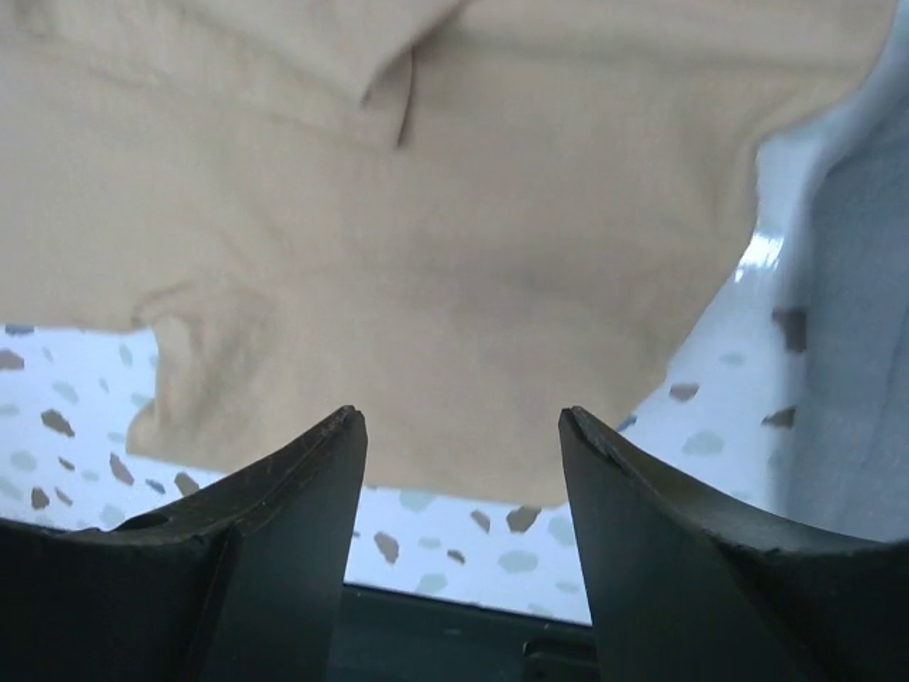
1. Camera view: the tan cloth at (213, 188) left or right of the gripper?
left
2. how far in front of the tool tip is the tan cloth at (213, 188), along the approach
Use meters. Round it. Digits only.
0.10
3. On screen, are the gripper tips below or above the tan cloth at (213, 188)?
below
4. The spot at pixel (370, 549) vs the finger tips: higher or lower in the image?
lower
